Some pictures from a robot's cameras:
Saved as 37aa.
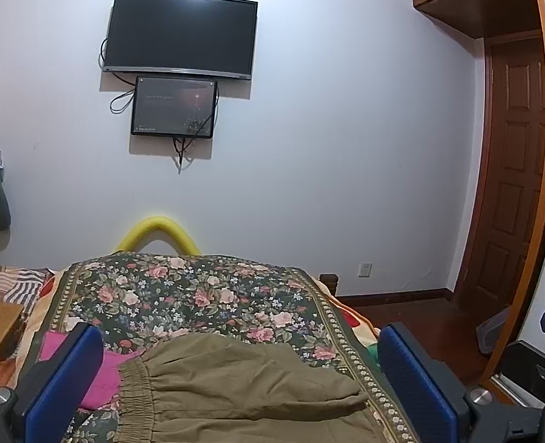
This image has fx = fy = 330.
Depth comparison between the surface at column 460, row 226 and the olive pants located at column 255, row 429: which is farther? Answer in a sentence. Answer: Looking at the surface at column 460, row 226 and the olive pants located at column 255, row 429, the one further back is the surface at column 460, row 226.
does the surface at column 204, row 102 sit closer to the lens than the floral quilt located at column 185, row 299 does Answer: No
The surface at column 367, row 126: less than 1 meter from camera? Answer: No
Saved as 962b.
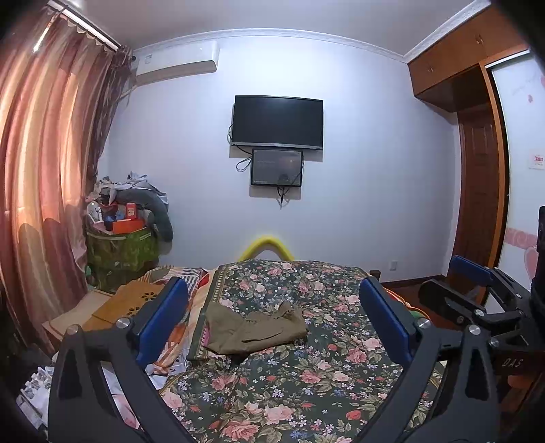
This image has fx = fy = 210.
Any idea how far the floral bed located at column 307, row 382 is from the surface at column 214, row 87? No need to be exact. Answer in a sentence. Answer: The estimated distance from the surface at column 214, row 87 to the floral bed located at column 307, row 382 is 2.0 meters.
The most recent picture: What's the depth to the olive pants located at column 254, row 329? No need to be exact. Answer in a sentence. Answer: The olive pants located at column 254, row 329 appear at a camera distance of 0.6 meters.
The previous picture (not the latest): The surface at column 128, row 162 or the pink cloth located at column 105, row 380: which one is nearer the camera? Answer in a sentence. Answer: Looking at the surface at column 128, row 162 and the pink cloth located at column 105, row 380, the camera sits closer to the pink cloth located at column 105, row 380.
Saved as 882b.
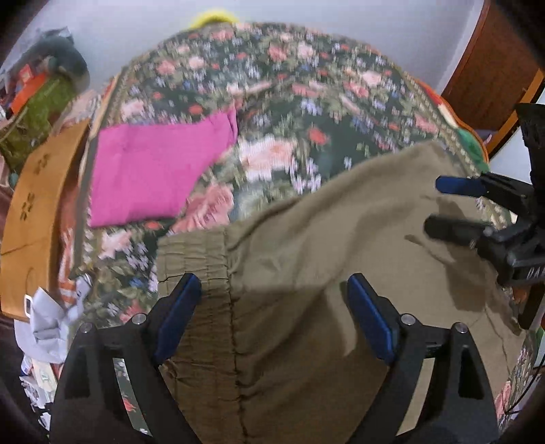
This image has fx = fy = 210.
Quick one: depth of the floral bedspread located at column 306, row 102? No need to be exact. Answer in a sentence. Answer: The z-distance from the camera to the floral bedspread located at column 306, row 102 is 0.2 meters.
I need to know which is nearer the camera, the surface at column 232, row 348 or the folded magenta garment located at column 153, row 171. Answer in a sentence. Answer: Measured from the camera, the closer of the surface at column 232, row 348 and the folded magenta garment located at column 153, row 171 is the surface at column 232, row 348.
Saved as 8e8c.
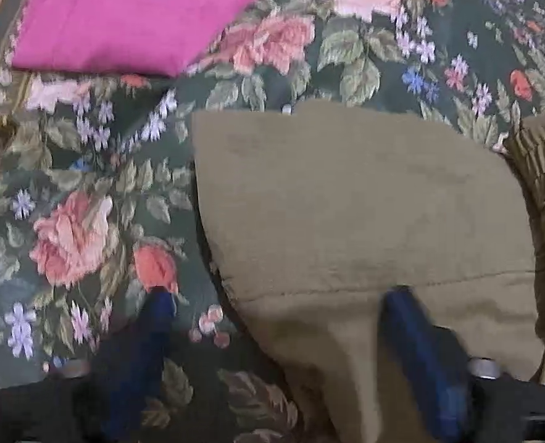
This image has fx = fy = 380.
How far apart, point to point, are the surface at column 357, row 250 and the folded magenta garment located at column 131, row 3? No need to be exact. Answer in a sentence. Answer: The actual distance between the surface at column 357, row 250 and the folded magenta garment located at column 131, row 3 is close to 0.3 meters.
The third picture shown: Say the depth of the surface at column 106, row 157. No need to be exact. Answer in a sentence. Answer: Judging by eye, the surface at column 106, row 157 is 0.2 meters from the camera.
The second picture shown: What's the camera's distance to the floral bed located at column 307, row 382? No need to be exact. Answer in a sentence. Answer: Judging by eye, the floral bed located at column 307, row 382 is 0.3 meters from the camera.
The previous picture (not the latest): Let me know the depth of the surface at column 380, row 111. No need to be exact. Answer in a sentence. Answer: Seen from the camera, the surface at column 380, row 111 lies at a depth of 0.3 meters.
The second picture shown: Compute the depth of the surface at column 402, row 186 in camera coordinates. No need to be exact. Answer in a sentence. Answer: The photo places the surface at column 402, row 186 at a depth of 1.7 meters.
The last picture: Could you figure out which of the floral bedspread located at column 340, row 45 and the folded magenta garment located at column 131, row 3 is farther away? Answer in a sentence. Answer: Between the floral bedspread located at column 340, row 45 and the folded magenta garment located at column 131, row 3, the one lying at greater depth is the folded magenta garment.
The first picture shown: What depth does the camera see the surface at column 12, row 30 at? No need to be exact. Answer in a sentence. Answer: The depth of the surface at column 12, row 30 is 1.1 meters.
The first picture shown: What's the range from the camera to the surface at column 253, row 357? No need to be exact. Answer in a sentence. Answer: The surface at column 253, row 357 lies at roughly 0.5 meters from the camera.
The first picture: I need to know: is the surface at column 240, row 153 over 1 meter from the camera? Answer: Yes
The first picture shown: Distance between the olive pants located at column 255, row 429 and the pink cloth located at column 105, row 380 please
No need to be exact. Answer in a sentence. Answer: The pink cloth located at column 105, row 380 lies at a distance from the olive pants located at column 255, row 429 of about 0.3 meters.
